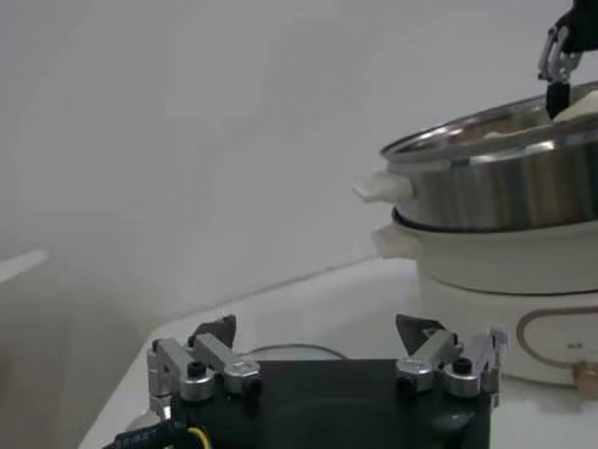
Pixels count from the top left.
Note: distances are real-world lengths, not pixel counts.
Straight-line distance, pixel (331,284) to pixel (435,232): 0.372 m.
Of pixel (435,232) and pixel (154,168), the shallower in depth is pixel (435,232).
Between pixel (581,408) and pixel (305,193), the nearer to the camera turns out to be pixel (581,408).
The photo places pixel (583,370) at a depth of 0.306 m.
